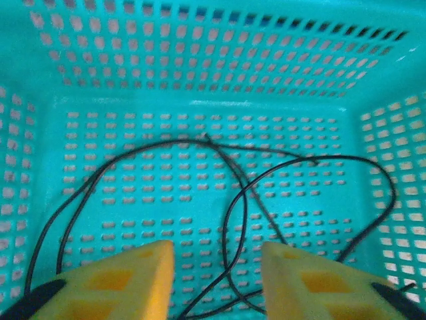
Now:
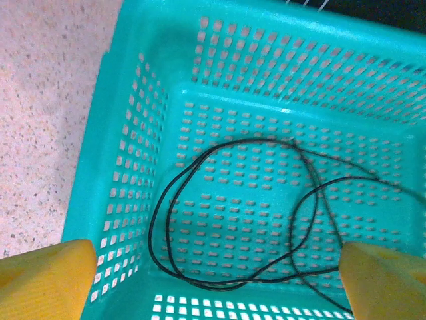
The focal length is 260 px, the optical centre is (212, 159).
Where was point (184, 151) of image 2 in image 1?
[73, 173]
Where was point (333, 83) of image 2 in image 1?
[234, 59]
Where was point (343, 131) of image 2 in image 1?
[268, 116]
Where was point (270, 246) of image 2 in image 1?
[201, 270]
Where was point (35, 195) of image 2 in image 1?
out of view
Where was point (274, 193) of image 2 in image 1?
[196, 203]
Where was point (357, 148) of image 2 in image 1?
[288, 132]
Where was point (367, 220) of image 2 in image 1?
[312, 213]
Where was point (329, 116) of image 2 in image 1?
[247, 101]
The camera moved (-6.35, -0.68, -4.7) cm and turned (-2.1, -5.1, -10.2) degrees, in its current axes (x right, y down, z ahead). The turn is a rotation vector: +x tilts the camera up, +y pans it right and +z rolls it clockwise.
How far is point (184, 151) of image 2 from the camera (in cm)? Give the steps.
In image 1: (73, 173)
Lens distortion: small
With the camera's turn undone = (73, 173) rotated by (2.1, 5.1, 10.2) degrees = (102, 141)
Shift in x = 102 − 184 = -82 px
Pixels from centre = 102 − 212 = -110 px
Depth = (focal length × move right − pixels from centre × move ahead) / shift = (260 × (-6.35) − (-110) × (-4.7)) / (-82) = (-1651 − 517) / (-82) = -2168 / (-82) = 26.4 cm
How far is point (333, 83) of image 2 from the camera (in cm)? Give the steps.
In image 1: (234, 59)
Lens distortion: small
With the camera's turn undone = (234, 59) rotated by (2.1, 5.1, 10.2) degrees = (277, 54)
Shift in x = 277 − 333 = -56 px
Pixels from centre = 277 − 212 = 65 px
Depth = (focal length × move right − pixels from centre × move ahead) / shift = (260 × (-6.35) − 65 × (-4.7)) / (-56) = (-1651 − (-305.5)) / (-56) = -1345.5 / (-56) = 24.0 cm
